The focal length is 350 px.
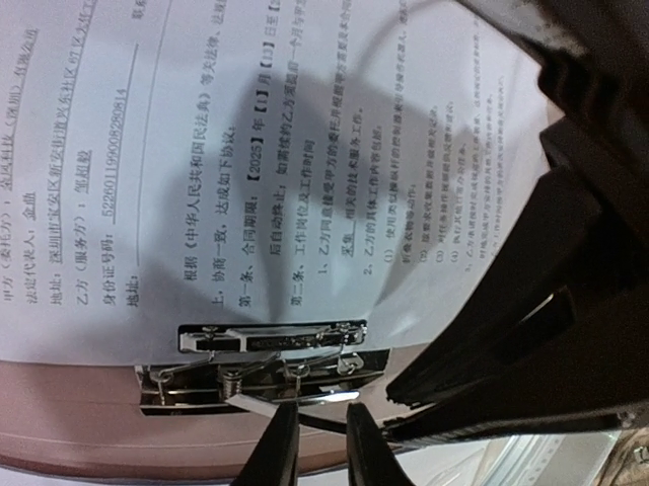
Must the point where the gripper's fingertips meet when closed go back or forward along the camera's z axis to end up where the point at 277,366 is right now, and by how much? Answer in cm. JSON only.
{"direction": "forward", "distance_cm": 2.6}

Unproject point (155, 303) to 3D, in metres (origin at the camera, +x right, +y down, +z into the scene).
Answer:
(-0.052, 0.020, 0.098)

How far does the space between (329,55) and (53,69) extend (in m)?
0.09

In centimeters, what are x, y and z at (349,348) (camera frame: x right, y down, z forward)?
(1.1, 4.3, 13.0)

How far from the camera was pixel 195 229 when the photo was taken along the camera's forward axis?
0.10m

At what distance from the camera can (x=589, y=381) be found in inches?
1.77

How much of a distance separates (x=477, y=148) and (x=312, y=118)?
0.08 m

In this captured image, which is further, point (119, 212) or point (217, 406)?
point (217, 406)

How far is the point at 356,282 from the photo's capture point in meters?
0.13

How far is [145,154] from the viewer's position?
9.1 cm

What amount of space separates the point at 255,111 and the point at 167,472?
0.14 m

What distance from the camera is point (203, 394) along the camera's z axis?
10.8cm

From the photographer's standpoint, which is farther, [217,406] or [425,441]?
[217,406]

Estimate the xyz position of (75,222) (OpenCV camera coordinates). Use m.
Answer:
(-0.073, -0.005, 0.085)

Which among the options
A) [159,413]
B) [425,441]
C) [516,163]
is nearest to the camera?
[425,441]

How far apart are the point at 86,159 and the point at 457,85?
14.6 cm

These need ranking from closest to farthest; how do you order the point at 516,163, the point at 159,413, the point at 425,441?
the point at 425,441 → the point at 159,413 → the point at 516,163

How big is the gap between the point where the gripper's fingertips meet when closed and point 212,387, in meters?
0.04

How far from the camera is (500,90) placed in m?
0.15

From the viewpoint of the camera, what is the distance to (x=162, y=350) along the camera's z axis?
101 millimetres

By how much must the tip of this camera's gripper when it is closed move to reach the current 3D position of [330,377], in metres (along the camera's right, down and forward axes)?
(0.003, 0.002, 0.035)

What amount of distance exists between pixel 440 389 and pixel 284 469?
56 mm

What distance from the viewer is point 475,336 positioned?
7.6 centimetres

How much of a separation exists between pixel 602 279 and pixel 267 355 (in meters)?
0.11

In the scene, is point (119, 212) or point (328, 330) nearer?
point (119, 212)

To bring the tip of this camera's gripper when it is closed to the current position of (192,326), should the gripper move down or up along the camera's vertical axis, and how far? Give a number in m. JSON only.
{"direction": "up", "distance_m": 0.024}

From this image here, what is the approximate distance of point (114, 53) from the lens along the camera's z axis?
0.08 metres
